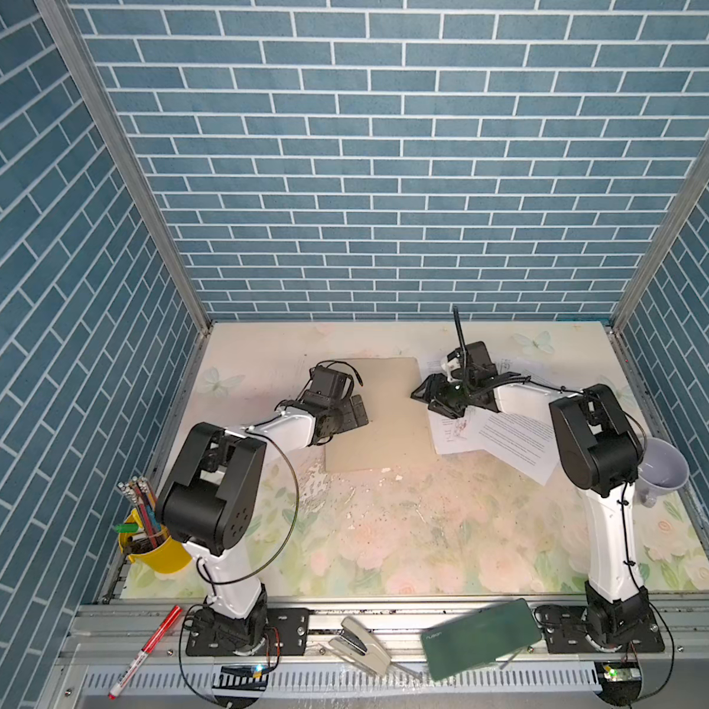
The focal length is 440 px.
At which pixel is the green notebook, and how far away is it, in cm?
(465, 643), 73.8 cm
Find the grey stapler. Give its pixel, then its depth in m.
(355, 641), 0.724 m
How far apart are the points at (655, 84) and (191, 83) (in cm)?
87.0
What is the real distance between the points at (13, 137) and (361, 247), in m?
0.657
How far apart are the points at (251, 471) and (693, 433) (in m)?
0.955
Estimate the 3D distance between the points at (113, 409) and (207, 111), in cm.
62.4
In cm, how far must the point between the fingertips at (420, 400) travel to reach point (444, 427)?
8.4
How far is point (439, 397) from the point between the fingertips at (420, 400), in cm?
10.7
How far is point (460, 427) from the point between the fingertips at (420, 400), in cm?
11.3
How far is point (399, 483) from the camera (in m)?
0.933
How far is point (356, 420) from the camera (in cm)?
90.4
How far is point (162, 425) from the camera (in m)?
1.071
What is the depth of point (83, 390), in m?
0.788
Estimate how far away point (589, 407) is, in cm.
64.3
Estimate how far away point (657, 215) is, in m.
1.032
